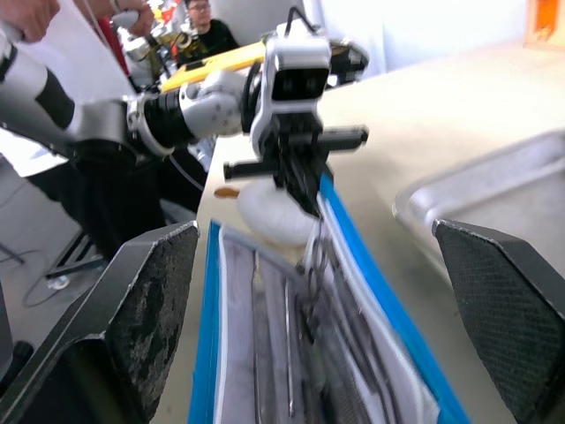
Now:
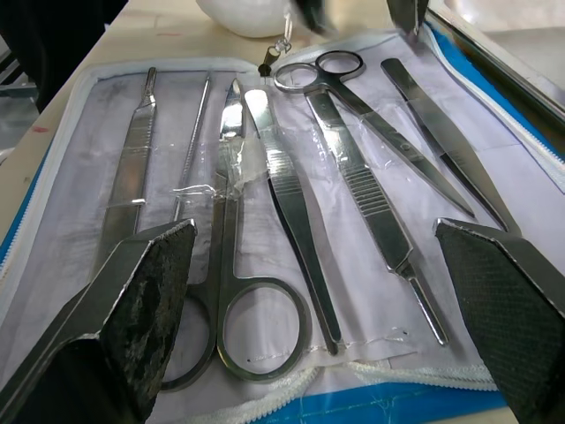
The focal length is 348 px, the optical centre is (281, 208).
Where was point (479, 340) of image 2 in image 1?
on the gripper
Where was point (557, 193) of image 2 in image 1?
hidden
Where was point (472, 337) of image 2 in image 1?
on the gripper
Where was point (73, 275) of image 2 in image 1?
out of view
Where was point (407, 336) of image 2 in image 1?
out of view
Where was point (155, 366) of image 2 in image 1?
on the gripper
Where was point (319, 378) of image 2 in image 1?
out of view
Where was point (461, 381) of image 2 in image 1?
out of view
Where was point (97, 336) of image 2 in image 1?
on the gripper
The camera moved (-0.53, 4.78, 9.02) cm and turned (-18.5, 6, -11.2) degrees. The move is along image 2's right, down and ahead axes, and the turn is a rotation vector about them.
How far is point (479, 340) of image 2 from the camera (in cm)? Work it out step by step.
In image 1: it moves with the camera, so can't triangulate
Depth ≈ 7.9 cm
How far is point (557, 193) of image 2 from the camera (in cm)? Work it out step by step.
In image 1: hidden, so can't triangulate
Depth ≈ 10.3 cm
